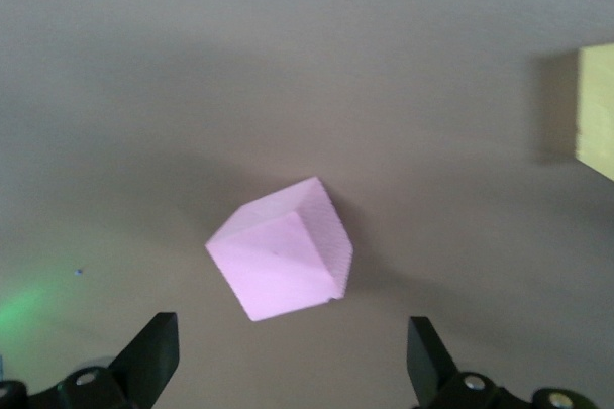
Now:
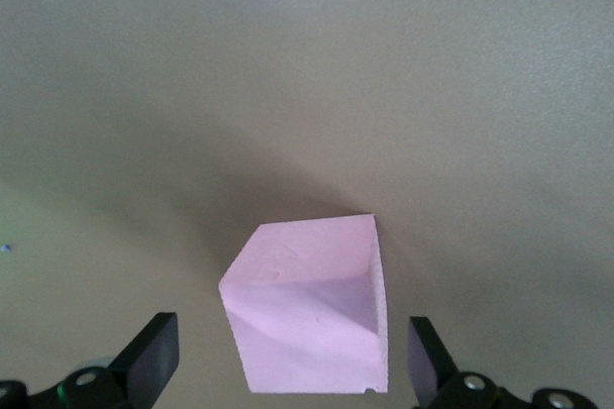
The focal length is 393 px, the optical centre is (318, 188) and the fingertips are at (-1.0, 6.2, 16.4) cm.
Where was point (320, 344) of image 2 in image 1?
[286, 271]
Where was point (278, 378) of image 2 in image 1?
[267, 305]
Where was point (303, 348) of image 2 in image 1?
[276, 278]
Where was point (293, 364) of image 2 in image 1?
[272, 291]
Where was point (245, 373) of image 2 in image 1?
[245, 307]
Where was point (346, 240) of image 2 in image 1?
[294, 196]
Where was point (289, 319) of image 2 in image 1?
[259, 258]
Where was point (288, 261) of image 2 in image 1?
[252, 219]
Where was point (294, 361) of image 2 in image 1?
[272, 289]
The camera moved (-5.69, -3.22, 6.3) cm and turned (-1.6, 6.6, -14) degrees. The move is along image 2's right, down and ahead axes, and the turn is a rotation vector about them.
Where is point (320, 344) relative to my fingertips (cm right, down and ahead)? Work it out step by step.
Match in image 1: (286, 271)
Lens distortion: small
Without the rotation = (286, 271) rotated by (1.6, -6.6, 14) degrees = (222, 245)
Disparity in y = 245 − 344 = -99 px
Pixels from centre = 245 − 188 = 57 px
Depth = (focal length × move down − pixels from centre × move ahead) ÷ disparity = (393 × (-3.22) − 57 × 6.3) ÷ (-99) = (-1265.46 − 359.1) ÷ (-99) = -1624.56 ÷ (-99) = 16.4 cm
Right of the camera = (x − centre x) × depth ÷ focal length = (320 − 318) × 16.4 ÷ 393 = 0.1 cm
Down from the camera = (y − centre y) × depth ÷ focal length = (344 − 188) × 16.4 ÷ 393 = 6.5 cm
Offset = (right, down, depth) − fingertips = (0.1, 6.5, 16.4) − (-1.0, 6.2, 16.4) = (1.1, 0.3, 0.0) cm
Is that point where the fingertips would close? yes
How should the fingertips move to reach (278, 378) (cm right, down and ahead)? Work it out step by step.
Match in image 1: (267, 305)
Lens distortion: small
Without the rotation = (267, 305) rotated by (1.6, -6.6, 14) degrees = (195, 274)
Disparity in y = 274 − 378 = -104 px
Pixels from centre = 274 − 188 = 86 px
Depth = (focal length × move down − pixels from centre × move ahead) ÷ disparity = (393 × (-3.22) − 86 × 6.3) ÷ (-104) = (-1265.46 − 541.8) ÷ (-104) = -1807.26 ÷ (-104) = 17.4 cm
Right of the camera = (x − centre x) × depth ÷ focal length = (278 − 318) × 17.4 ÷ 393 = -1.8 cm
Down from the camera = (y − centre y) × depth ÷ focal length = (378 − 188) × 17.4 ÷ 393 = 8.4 cm
Offset = (right, down, depth) − fingertips = (-1.8, 8.4, 17.4) − (-1.0, 6.2, 16.4) = (-0.8, 2.2, 1.0) cm
Is that point where the fingertips would close? no
